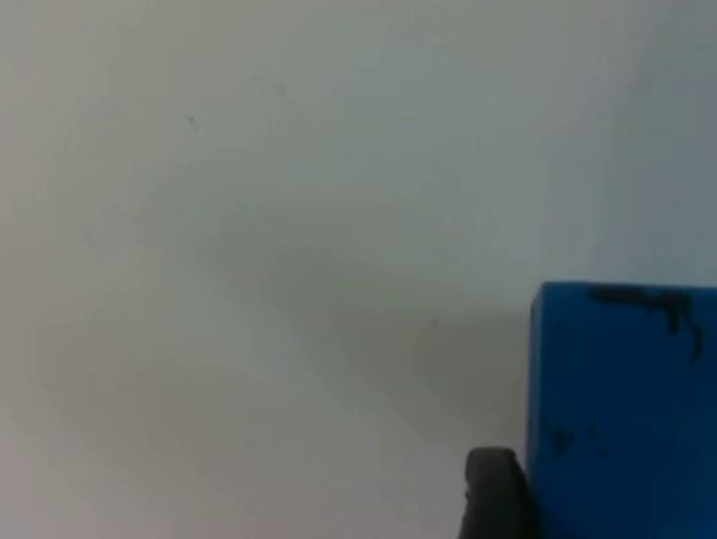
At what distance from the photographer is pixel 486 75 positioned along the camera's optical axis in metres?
0.169

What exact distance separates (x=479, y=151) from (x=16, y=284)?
108mm

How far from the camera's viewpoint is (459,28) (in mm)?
171

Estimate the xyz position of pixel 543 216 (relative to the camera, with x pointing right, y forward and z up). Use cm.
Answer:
(3.7, 16.4, 1.1)

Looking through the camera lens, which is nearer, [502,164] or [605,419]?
[605,419]

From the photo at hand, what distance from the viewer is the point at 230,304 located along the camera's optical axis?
17.7 cm

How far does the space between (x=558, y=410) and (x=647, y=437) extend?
0.011m

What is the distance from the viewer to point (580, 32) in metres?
0.166

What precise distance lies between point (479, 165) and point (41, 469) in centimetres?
11.6

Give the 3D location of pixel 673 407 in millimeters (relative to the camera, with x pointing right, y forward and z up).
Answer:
(38, 97, -17)

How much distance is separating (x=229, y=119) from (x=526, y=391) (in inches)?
3.40

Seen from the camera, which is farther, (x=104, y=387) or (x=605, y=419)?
(x=104, y=387)

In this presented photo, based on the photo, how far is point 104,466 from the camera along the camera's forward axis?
0.179 meters

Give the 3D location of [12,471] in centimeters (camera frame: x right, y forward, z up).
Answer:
(-7.6, 18.4, -4.5)

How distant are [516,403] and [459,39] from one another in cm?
7.6

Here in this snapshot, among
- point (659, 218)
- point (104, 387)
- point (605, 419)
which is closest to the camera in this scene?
point (605, 419)

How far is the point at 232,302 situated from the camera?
17.7 cm

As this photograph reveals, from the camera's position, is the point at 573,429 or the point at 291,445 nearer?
the point at 573,429

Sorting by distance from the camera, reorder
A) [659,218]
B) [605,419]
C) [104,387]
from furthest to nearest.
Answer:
[104,387] > [659,218] > [605,419]

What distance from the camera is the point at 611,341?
0.098m

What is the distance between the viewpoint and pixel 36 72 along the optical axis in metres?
0.192

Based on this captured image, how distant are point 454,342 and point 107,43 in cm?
10.4

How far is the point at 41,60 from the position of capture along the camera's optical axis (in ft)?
0.631
